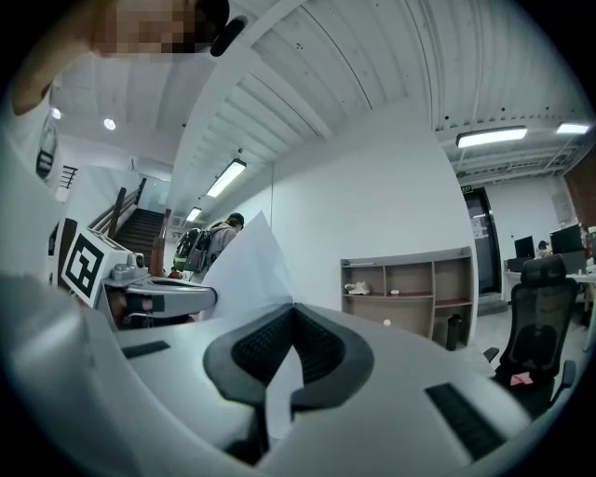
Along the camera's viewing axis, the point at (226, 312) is 14 centimetres out.
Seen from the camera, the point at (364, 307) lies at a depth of 98 centimetres.
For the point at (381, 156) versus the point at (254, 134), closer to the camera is the point at (381, 156).
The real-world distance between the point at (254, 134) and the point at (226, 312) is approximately 209 centimetres.
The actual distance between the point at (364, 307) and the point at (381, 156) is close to 129 centimetres.
